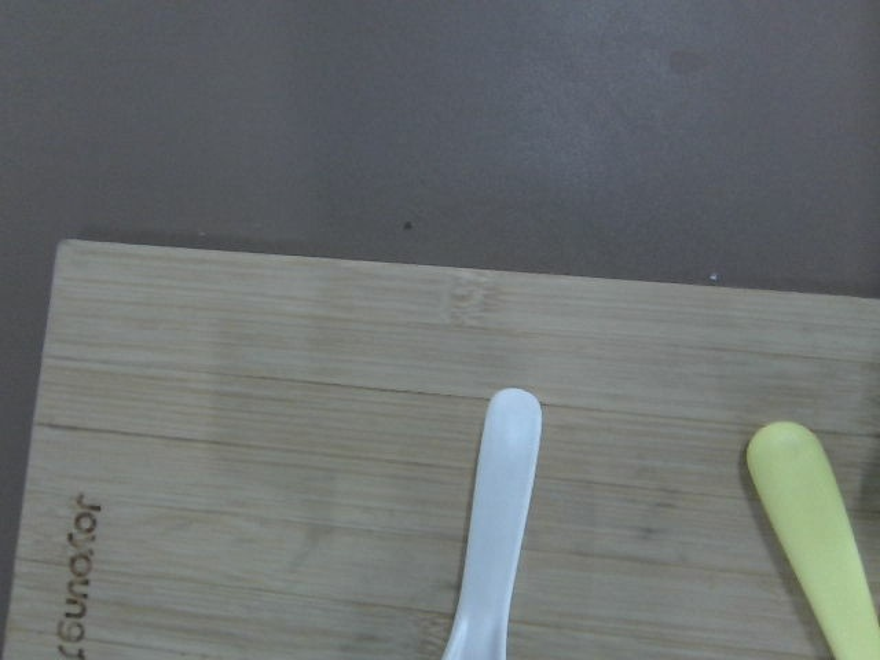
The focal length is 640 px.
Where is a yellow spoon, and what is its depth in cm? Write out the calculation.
Pixel: (811, 523)
Edge pixels: (785, 556), (853, 530)
Apparent size = √((853 - 785)² + (556 - 530)²) = 73 px
Physical size ≈ 2.1 cm
Depth = focal length · physical size / apparent size = 640 · 2.1 / 73 = 18.4 cm
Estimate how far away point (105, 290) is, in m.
0.217
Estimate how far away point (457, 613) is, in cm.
18.8
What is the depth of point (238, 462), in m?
0.208
